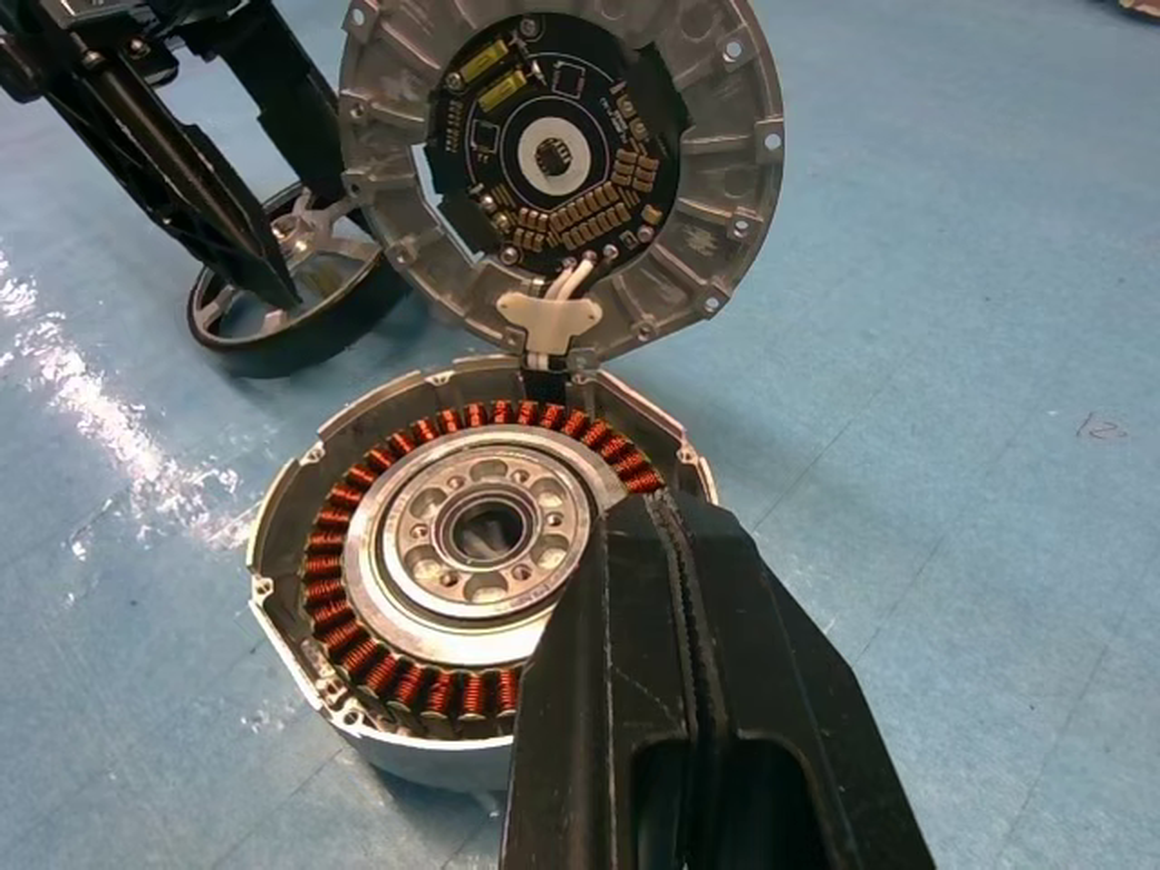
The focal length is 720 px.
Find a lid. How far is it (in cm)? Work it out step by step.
Location: (582, 209)
Edge pixels: (347, 184), (780, 184)
Apparent span = 780 - 347 = 433 px
Actual span: about 9.6 cm
Depth = focal length * actual span / apparent span = 720 * 9.6 / 433 = 16.0 cm
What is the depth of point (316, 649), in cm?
14.1
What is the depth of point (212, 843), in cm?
14.6
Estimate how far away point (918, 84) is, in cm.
35.1
